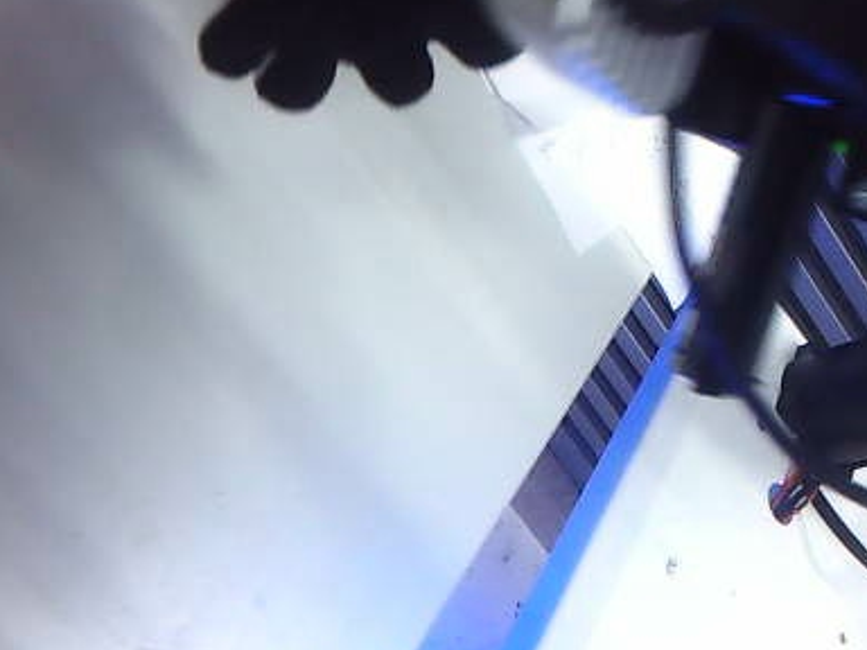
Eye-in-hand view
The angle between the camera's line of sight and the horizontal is 46 degrees.
